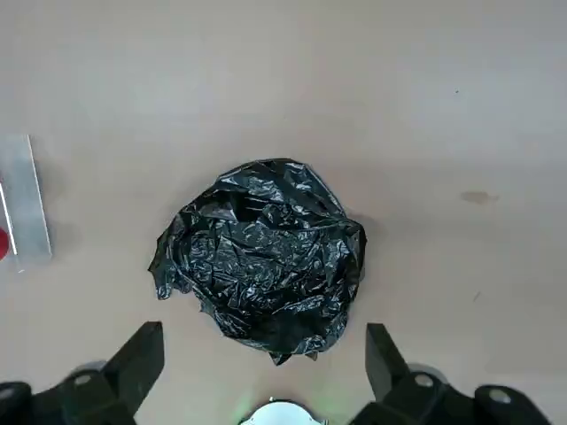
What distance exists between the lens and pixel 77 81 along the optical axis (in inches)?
22.87

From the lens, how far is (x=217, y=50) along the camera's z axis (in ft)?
1.866

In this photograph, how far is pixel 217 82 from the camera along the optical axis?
22.89 inches

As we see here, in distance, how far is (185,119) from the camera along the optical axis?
596 millimetres

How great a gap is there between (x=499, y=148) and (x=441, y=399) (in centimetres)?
64.4

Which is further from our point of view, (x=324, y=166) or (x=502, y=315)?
(x=502, y=315)

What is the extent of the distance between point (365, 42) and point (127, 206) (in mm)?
509

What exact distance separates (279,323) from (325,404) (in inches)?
9.75

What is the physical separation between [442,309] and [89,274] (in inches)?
27.60

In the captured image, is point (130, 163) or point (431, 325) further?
point (431, 325)

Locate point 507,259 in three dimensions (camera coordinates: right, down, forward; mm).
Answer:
(430, 82, 659)

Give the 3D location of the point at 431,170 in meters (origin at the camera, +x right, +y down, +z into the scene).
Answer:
(0.265, -0.085, 0.617)

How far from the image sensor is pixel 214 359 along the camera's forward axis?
71.2 centimetres

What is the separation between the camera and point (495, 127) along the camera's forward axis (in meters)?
0.599

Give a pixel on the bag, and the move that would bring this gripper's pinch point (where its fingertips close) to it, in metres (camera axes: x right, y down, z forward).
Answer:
[260,252], offset (-0.036, 0.015, 0.486)

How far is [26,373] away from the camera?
0.725 meters

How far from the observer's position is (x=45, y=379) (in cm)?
72.9
